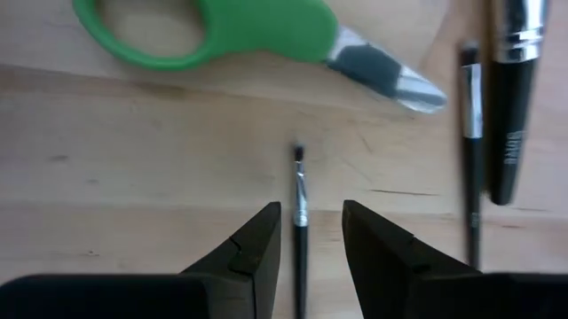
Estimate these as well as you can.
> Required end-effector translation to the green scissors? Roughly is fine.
Left 9 mm, up 63 mm, back 11 mm
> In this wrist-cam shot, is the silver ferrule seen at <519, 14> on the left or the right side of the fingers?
Right
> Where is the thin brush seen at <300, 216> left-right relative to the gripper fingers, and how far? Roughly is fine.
Left 4 mm
